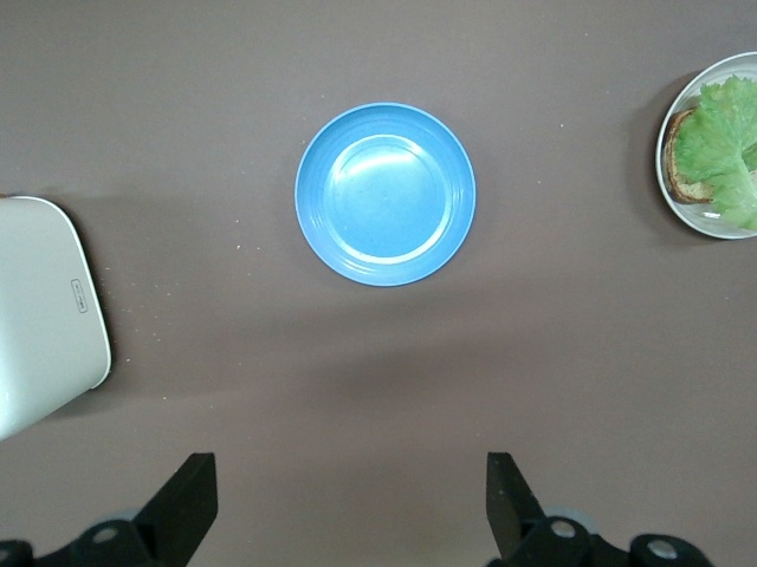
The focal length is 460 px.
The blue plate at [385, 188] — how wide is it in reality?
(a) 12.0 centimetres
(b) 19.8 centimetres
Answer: (b) 19.8 centimetres
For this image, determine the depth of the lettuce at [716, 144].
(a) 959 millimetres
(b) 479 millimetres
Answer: (b) 479 millimetres
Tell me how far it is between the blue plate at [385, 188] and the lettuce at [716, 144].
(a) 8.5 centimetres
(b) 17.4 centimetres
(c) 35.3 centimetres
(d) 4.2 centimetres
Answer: (c) 35.3 centimetres
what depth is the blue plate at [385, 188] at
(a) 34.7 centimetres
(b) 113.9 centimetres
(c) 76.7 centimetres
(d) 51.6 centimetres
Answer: (d) 51.6 centimetres
